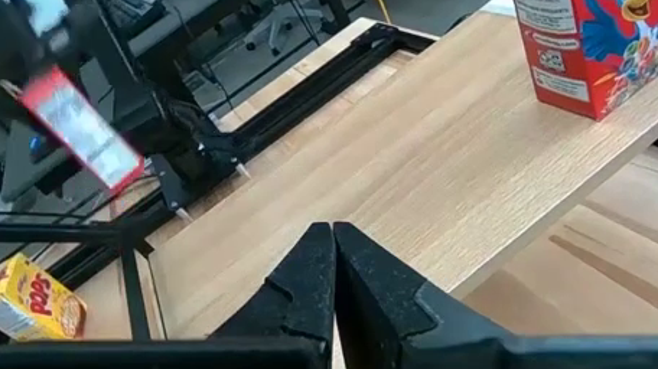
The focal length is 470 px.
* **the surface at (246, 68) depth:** 3200 millimetres
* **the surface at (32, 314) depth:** 525 millimetres
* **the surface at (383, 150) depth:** 338 millimetres
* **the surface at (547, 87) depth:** 286 millimetres
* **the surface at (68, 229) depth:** 630 millimetres
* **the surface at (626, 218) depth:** 391 millimetres
